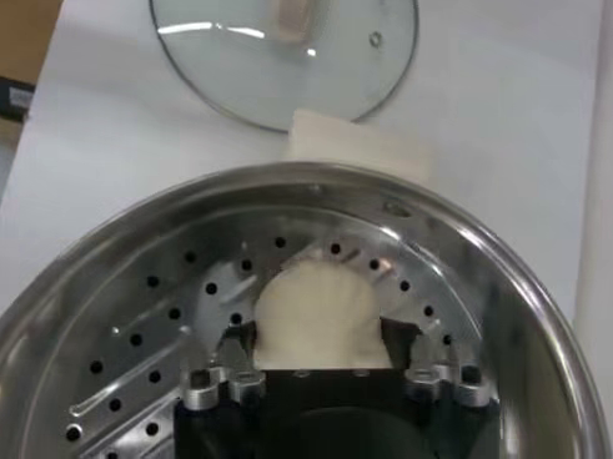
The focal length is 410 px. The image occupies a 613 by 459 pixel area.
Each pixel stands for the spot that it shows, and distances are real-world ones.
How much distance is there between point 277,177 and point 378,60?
27.1cm

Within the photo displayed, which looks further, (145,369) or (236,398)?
(145,369)

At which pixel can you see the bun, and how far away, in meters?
(318, 306), 0.235 meters

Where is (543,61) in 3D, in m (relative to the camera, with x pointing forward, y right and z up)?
(0.493, 0.283, 0.200)

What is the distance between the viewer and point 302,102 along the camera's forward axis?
0.427m

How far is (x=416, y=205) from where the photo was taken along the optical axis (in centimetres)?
24.3

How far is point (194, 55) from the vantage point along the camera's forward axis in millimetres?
414

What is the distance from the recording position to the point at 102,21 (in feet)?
1.329

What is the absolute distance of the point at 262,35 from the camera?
43.1cm

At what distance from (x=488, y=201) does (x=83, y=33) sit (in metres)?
0.451

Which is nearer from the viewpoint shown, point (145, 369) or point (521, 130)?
point (145, 369)

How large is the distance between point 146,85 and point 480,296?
354 mm

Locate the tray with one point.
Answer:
(151, 324)

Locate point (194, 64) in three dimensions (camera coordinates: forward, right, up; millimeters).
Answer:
(413, -113, 166)

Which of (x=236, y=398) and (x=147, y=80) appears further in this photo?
(x=147, y=80)

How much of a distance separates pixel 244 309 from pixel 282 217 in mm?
64

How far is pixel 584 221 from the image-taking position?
47.4 cm

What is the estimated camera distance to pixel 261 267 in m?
0.260

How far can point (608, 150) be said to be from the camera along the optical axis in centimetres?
48.6
